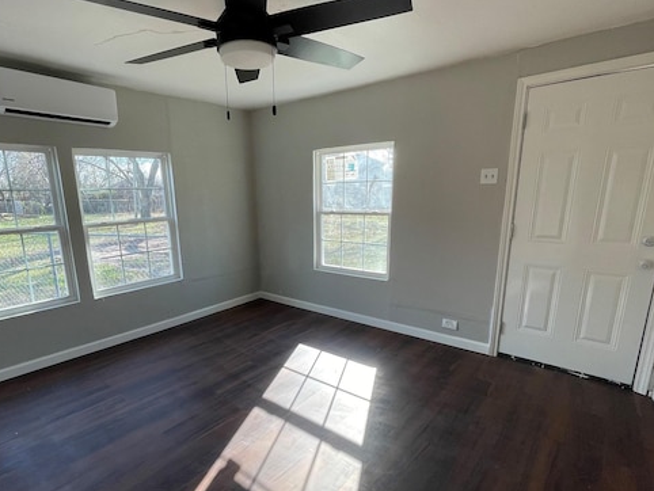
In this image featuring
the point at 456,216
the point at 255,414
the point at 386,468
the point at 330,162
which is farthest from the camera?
the point at 330,162

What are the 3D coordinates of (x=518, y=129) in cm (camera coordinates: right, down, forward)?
(139, -84, 281)

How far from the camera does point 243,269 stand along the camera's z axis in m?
4.40

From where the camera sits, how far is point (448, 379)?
8.86 feet

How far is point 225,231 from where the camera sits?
4116 millimetres

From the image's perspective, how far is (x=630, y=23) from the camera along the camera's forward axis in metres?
2.42

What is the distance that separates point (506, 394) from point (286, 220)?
277cm

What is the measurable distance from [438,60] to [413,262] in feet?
5.44

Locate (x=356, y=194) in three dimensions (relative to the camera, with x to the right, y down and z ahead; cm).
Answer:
(27, -52, 373)

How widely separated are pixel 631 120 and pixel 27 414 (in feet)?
14.3

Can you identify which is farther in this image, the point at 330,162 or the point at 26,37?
the point at 330,162

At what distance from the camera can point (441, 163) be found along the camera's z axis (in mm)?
3140

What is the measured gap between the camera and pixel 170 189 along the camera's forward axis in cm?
353

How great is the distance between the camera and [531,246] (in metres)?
2.86

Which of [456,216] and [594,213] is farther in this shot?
[456,216]

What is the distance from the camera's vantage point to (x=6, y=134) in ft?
7.80

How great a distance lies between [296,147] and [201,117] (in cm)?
107

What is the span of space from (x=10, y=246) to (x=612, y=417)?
173 inches

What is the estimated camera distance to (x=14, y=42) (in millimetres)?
2069

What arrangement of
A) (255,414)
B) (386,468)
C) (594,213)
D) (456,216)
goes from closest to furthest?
1. (386,468)
2. (255,414)
3. (594,213)
4. (456,216)

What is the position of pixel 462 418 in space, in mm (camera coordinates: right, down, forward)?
(832, 1096, 2239)

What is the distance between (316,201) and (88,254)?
7.67ft

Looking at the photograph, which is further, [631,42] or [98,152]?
[98,152]
